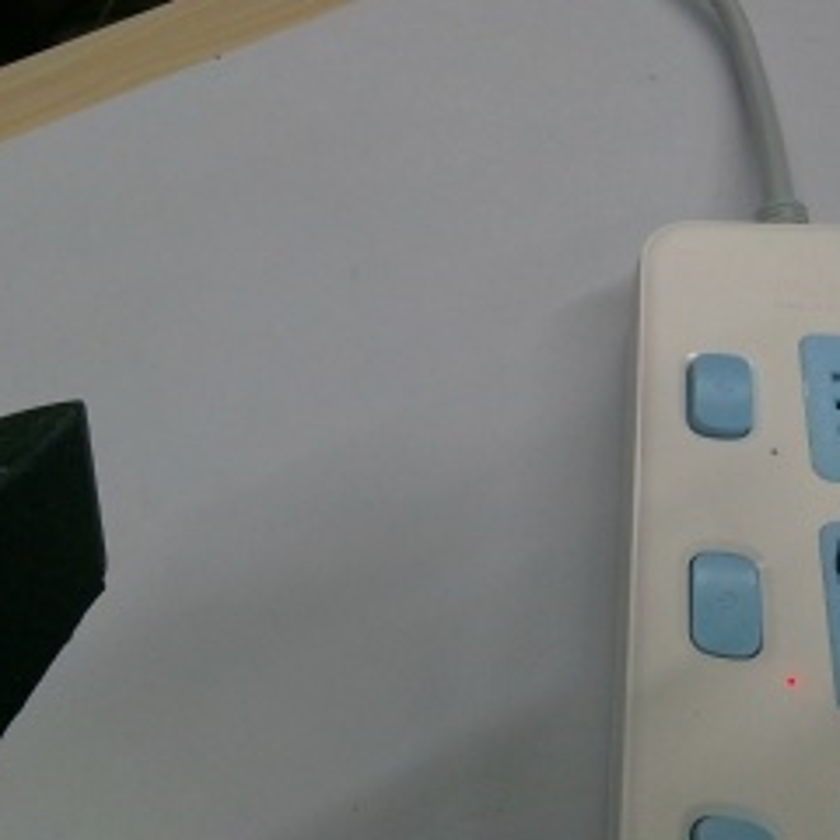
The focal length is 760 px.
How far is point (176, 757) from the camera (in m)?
0.15
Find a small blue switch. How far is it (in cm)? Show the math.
Location: (719, 379)
Edge pixels: (687, 397), (750, 397)
Size in the image = 750 - 687 = 63 px
Actual size ≈ 1.2 cm
Distance from the camera = focal length × actual size / size in the image = 760 × 1.2 / 63 = 14.5 cm
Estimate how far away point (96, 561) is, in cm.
8.9
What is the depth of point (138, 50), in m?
0.34
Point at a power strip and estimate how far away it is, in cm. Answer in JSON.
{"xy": [799, 736], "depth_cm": 11.5}
